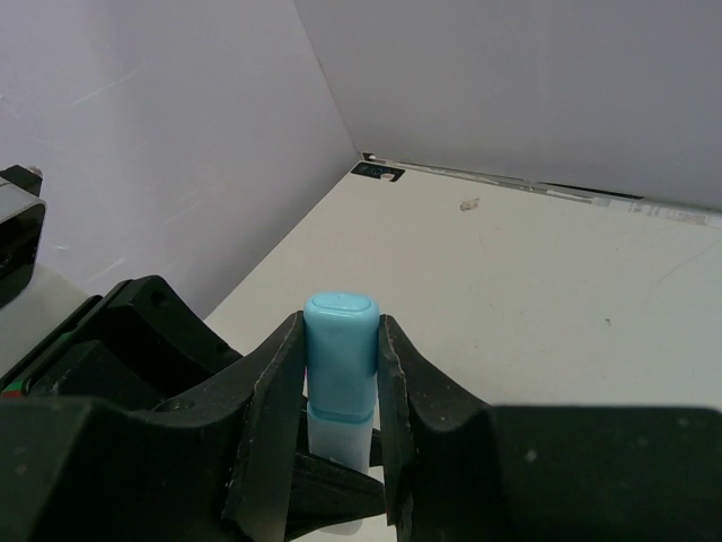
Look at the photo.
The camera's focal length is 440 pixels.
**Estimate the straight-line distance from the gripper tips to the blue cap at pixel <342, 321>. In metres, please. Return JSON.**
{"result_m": 0.020}

